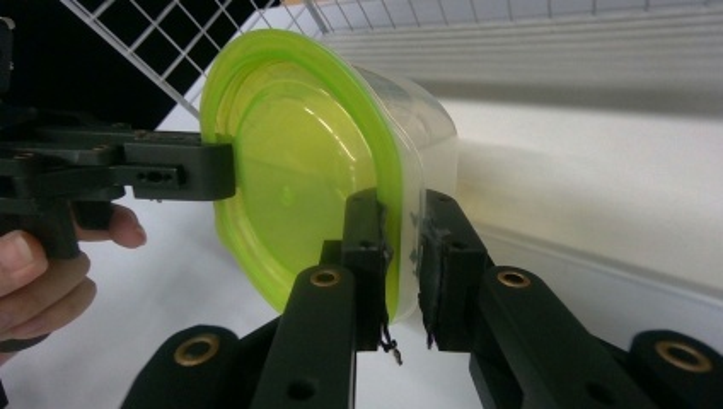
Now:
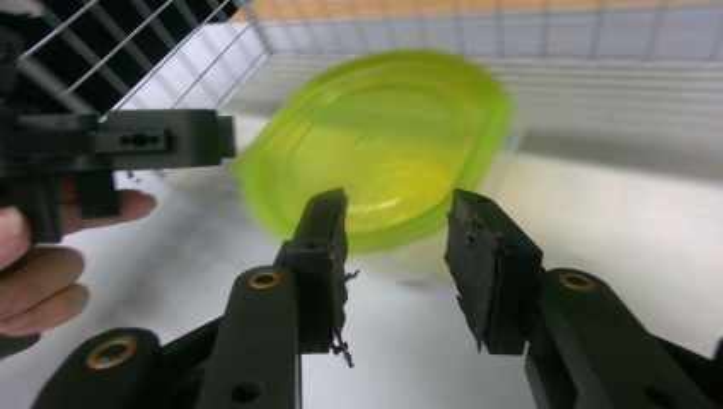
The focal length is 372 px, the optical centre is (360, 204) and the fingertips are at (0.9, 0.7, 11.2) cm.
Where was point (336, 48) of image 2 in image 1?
[385, 22]
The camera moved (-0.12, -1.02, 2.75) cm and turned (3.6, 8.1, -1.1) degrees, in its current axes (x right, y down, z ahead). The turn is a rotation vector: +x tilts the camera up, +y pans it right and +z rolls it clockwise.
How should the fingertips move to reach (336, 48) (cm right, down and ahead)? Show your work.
Same point in image 1: (385, 22)
Lens distortion: small
With the camera's turn undone = (385, 22) rotated by (-3.6, -8.1, 1.1) degrees = (336, 50)
Parallax in y = 50 − 48 = 2 px, too small to triangulate
Depth by eye ≈ 31.1 cm
Right of the camera = (x − centre x) × depth / focal length = (336 − 360) × 31.1 / 372 = -2.0 cm
Down from the camera = (y − centre y) × depth / focal length = (48 − 204) × 31.1 / 372 = -13.0 cm
From the fingertips = (right, down, depth) − fingertips = (-2.0, -13.0, 31.1) − (0.9, 0.7, 11.2) = (-2.9, -13.7, 19.9) cm
Would closing now pinch that exact spot? no
